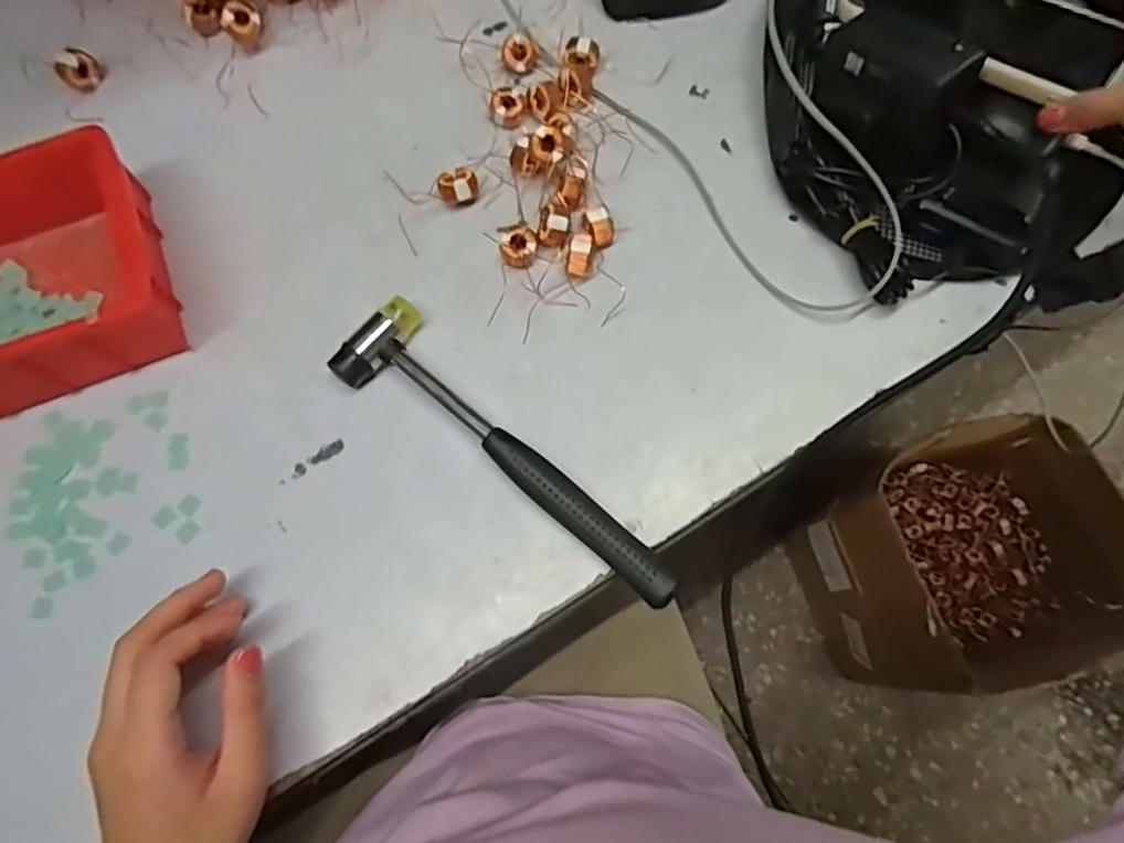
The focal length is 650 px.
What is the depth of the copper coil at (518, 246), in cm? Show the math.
Opposite edges: (519, 223), (519, 268)
Actual size ≈ 2.9 cm
Size in the image = 268 - 223 = 45 px
Depth = focal length × actual size / size in the image = 650 × 2.9 / 45 = 41.9 cm
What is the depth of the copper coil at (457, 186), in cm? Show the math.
Opposite edges: (435, 187), (479, 187)
Actual size ≈ 2.9 cm
Size in the image = 479 - 435 = 44 px
Depth = focal length × actual size / size in the image = 650 × 2.9 / 44 = 42.8 cm
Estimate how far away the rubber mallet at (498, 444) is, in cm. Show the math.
Opposite edges: (344, 341), (677, 584)
Actual size ≈ 23.7 cm
Size in the image = √((677 - 344)² + (584 - 341)²) = 412 px
Depth = focal length × actual size / size in the image = 650 × 23.7 / 412 = 37.4 cm
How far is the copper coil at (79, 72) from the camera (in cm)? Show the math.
Opposite edges: (58, 53), (99, 85)
Actual size ≈ 3.7 cm
Size in the image = √((99 - 58)² + (85 - 53)²) = 52 px
Depth = focal length × actual size / size in the image = 650 × 3.7 / 52 = 46.2 cm
